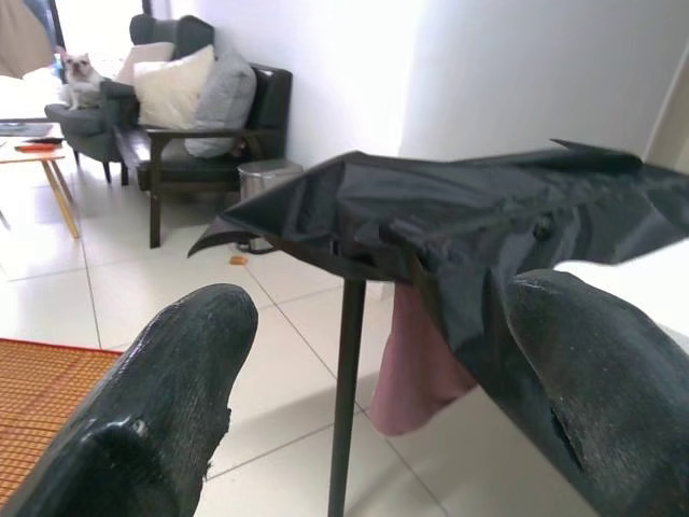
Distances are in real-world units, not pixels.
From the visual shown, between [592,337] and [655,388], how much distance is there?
1.3cm

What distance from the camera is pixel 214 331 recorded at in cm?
7.6

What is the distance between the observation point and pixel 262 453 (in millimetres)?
954

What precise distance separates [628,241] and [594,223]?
0.135 feet

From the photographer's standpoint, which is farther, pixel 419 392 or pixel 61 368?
pixel 61 368

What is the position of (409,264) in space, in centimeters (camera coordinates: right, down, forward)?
(6.2, 1.0, 42.7)

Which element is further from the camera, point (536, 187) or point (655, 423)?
point (536, 187)

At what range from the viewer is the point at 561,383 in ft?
0.274

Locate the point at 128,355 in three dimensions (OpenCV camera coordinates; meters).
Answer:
(-0.035, 0.016, 0.070)

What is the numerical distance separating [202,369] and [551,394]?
2.73 inches

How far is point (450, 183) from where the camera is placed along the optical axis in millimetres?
537

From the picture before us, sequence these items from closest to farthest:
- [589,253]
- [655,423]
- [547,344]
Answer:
[655,423], [547,344], [589,253]

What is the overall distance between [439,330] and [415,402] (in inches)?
9.63

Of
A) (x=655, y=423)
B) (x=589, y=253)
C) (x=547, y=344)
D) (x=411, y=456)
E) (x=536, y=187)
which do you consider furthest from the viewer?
(x=411, y=456)

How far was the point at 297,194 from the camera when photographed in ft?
1.926

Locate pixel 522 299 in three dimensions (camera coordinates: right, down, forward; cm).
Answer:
(3.7, 1.0, 9.1)

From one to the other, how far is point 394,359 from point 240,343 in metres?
0.488

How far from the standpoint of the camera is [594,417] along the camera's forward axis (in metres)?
0.074

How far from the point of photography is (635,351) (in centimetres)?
6.7

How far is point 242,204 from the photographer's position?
2.048 ft

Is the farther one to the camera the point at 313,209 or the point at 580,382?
the point at 313,209

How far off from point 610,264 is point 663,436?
0.379 metres

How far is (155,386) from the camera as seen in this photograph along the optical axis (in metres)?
0.064
